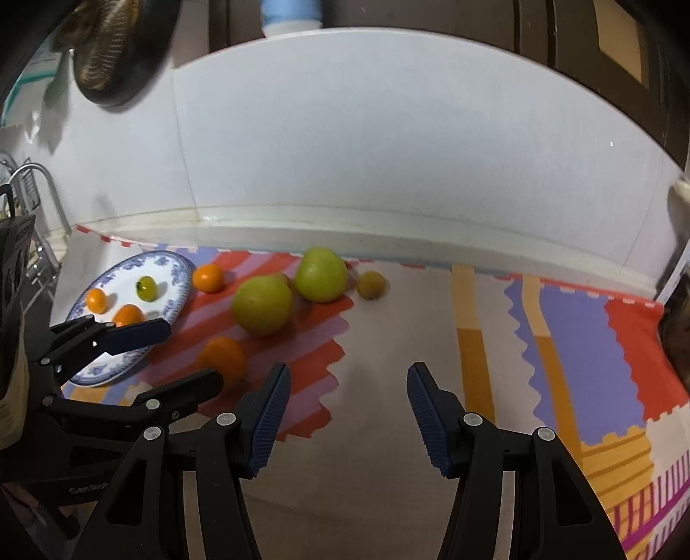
Is less or more of the blue-and-white plate at (171, 271) found on the photo's right half than on its left half? Answer: Less
Sharing only one half of the picture, left or right, which half would mostly leave out the blue-and-white plate at (171, 271)? Answer: Right
In normalised coordinates running from -1 at the left edge to +1 at the right edge, is the orange at (221, 354)'s horizontal coordinate positive or negative? Answer: Negative
